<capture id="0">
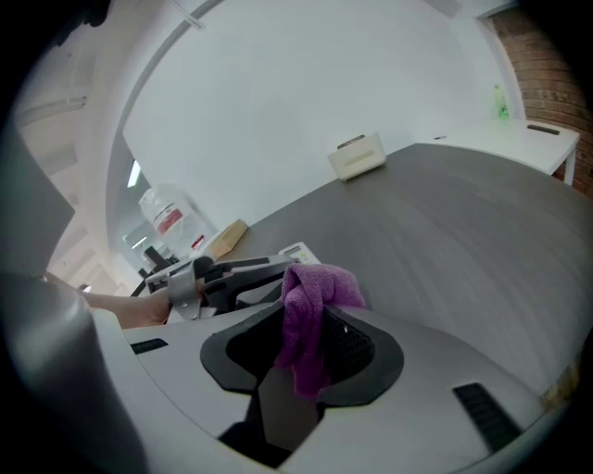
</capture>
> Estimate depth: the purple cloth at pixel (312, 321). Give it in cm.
9.2 cm
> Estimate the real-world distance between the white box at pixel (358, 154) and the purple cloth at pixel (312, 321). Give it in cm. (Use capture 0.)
52.9 cm
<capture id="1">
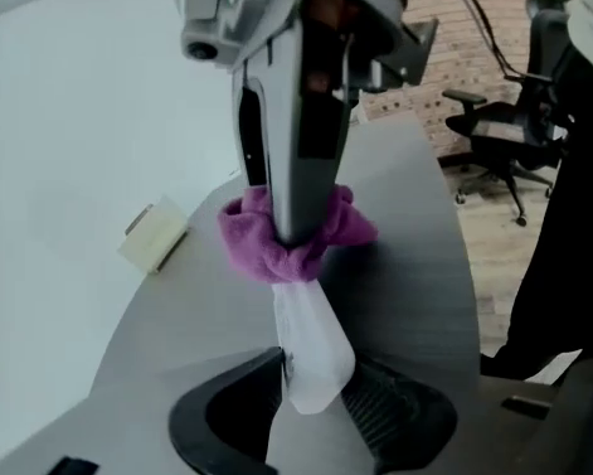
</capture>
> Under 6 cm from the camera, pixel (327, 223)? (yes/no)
no
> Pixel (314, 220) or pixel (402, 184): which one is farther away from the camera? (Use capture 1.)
pixel (402, 184)
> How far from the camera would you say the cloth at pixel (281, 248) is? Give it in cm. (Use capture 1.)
11.0 cm
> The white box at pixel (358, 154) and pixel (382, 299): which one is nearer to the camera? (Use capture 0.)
pixel (382, 299)
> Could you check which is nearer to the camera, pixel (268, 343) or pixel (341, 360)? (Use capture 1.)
pixel (341, 360)
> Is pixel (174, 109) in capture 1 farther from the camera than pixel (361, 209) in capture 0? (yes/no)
yes
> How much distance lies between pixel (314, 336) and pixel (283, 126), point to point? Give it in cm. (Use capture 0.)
70.8 cm
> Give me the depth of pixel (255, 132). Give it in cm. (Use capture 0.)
54.3 cm
